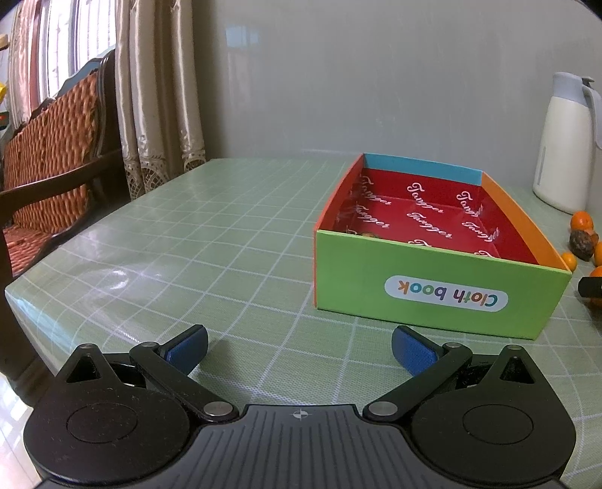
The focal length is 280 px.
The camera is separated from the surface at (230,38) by 47.9 cm.
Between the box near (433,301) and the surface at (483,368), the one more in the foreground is the surface at (483,368).
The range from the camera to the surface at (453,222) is 28.1 cm.
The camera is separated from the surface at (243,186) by 39.5 cm.
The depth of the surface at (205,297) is 18.9 cm.
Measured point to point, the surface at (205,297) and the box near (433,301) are 14.8 cm apart.
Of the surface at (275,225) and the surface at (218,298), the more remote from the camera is the surface at (275,225).
